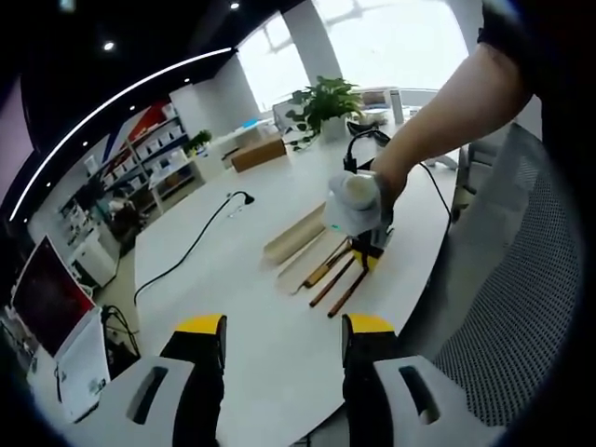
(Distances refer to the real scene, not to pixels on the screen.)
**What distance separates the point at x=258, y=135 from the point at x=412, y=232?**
The distance is about 3363 mm.

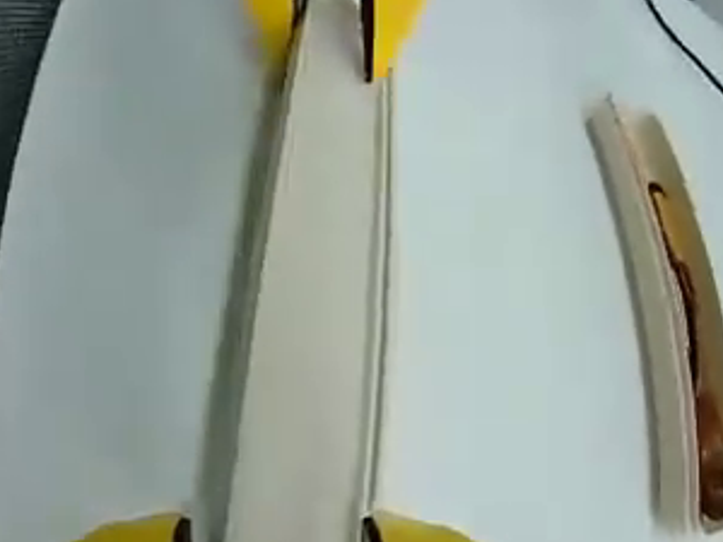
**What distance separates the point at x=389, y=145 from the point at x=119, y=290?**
The distance is about 115 mm.

